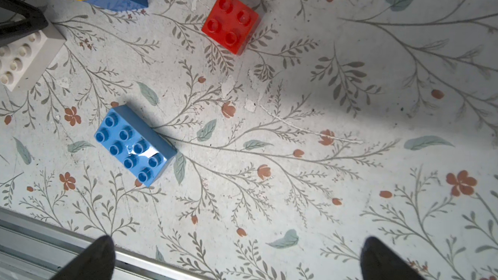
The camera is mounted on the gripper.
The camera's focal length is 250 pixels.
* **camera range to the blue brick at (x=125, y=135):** 208 mm.
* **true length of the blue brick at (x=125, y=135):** 64 mm.
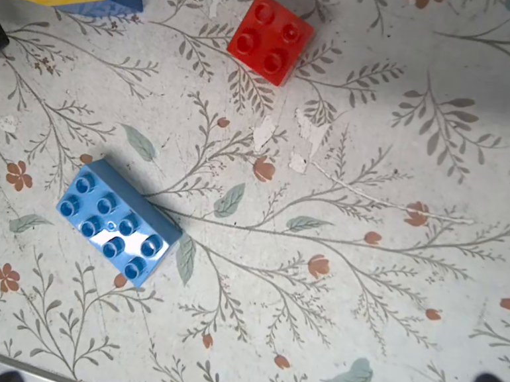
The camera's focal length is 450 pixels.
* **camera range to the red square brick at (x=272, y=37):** 215 mm.
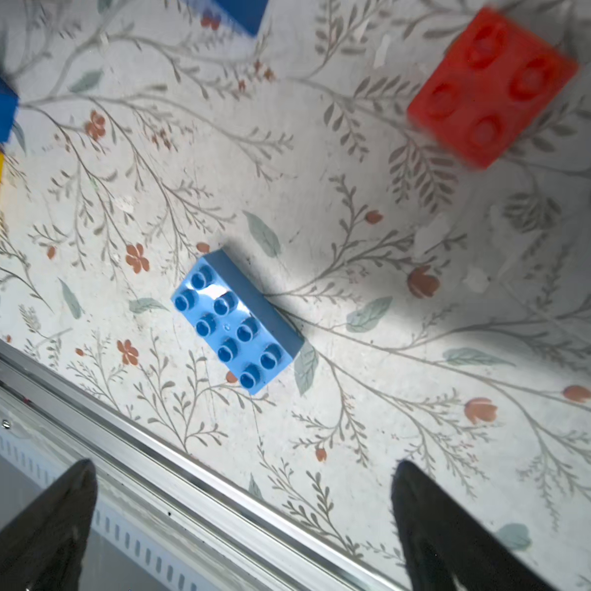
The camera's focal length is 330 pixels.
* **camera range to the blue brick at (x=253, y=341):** 157 mm.
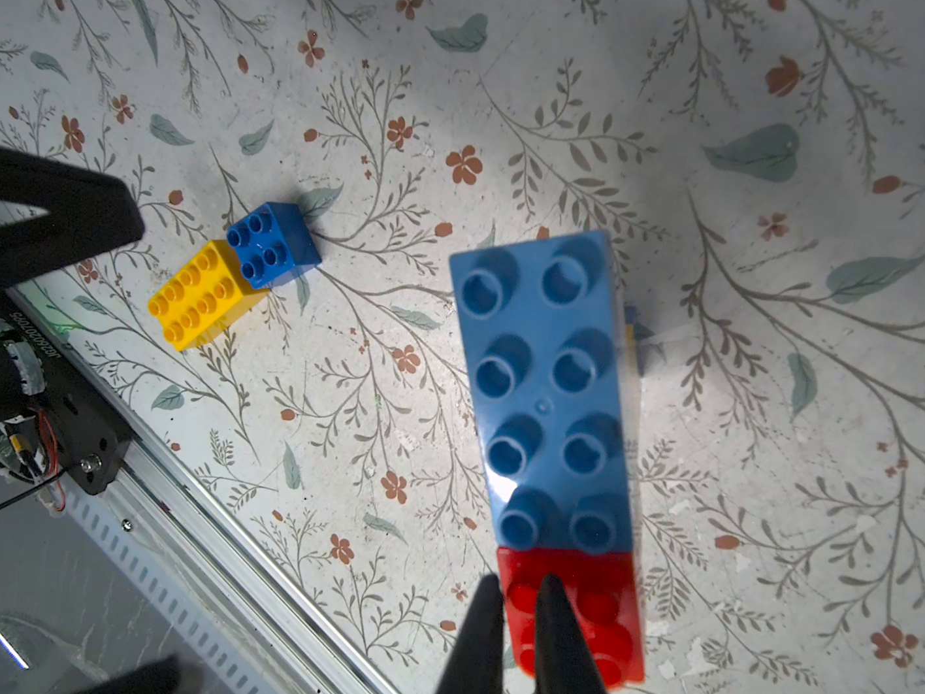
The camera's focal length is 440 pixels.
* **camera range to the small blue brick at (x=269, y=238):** 218 mm.
